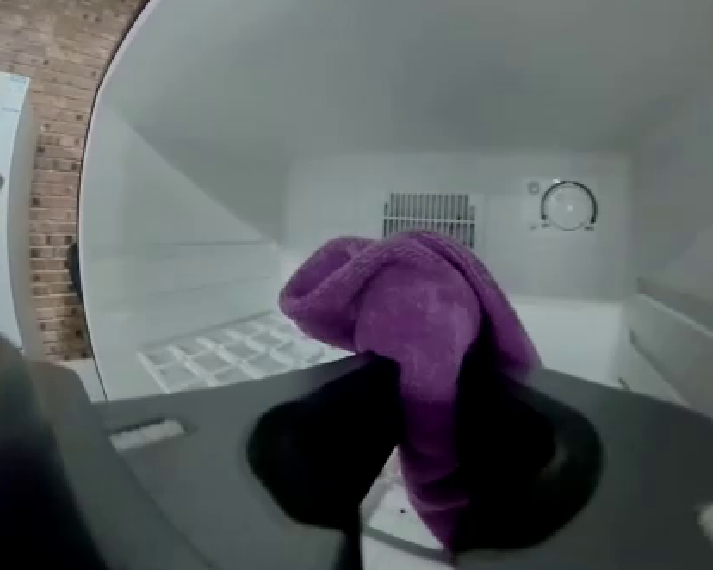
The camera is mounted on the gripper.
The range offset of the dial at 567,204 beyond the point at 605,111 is 7.0 centimetres.
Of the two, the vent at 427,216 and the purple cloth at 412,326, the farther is the vent.
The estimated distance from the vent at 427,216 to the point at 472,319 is 14.2 centimetres.
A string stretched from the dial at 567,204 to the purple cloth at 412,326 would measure 15.9 centimetres.
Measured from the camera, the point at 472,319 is 8.6 centimetres away.
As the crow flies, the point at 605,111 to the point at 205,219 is 31.2 centimetres.
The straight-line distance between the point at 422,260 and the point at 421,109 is 9.8 centimetres.
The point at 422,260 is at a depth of 8.8 centimetres.
